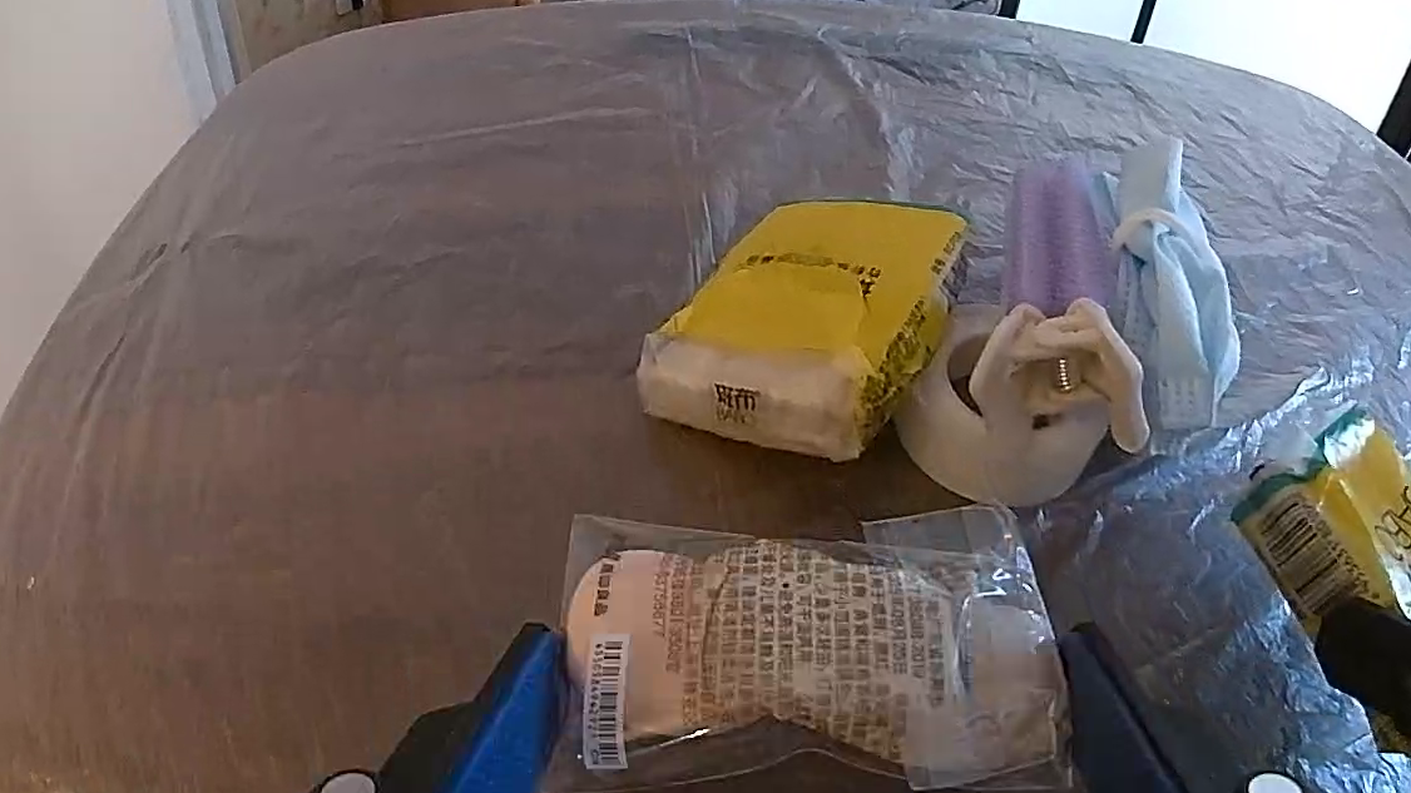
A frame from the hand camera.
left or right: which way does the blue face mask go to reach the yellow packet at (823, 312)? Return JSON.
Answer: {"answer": "left"}
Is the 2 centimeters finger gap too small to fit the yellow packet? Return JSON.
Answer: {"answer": true}
